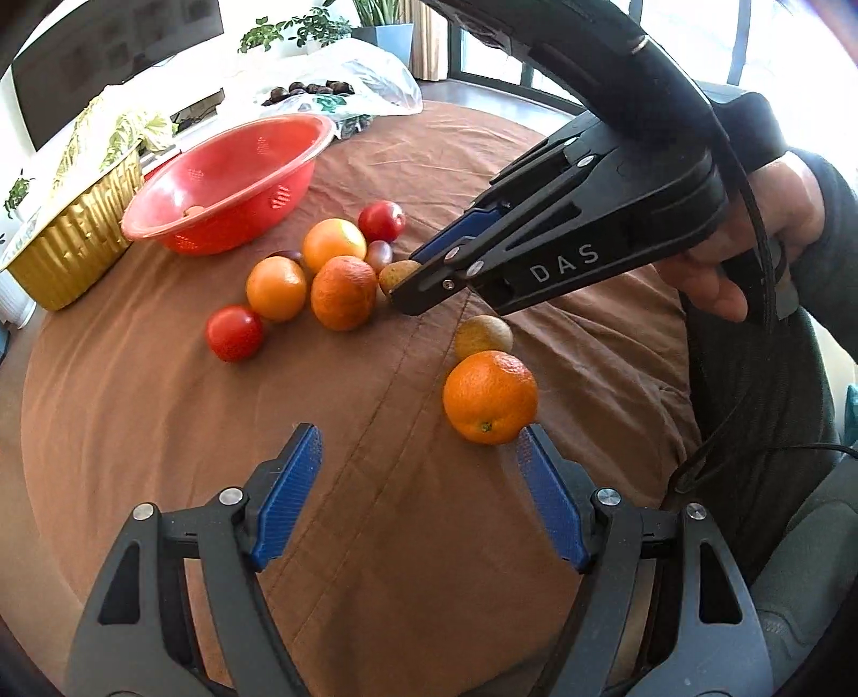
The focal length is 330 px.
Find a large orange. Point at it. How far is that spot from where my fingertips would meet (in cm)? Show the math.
Where the fingertips would meet: at (418, 430), depth ≈ 13.1 cm
Large orange: at (489, 393), depth ≈ 11.7 cm
Ahead = object depth - fingertip depth = 11.7 - 13.1 = -1.4 cm
Right of the fingertips ≈ 2.6 cm
Down from the fingertips ≈ -1.7 cm
Total distance = √(ahead² + right² + down²) = √((-1.4)² + 2.6² + (-1.7)²) = 3.4 cm
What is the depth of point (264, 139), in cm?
26.2
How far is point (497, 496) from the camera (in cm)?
12.6
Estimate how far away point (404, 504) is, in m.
0.126
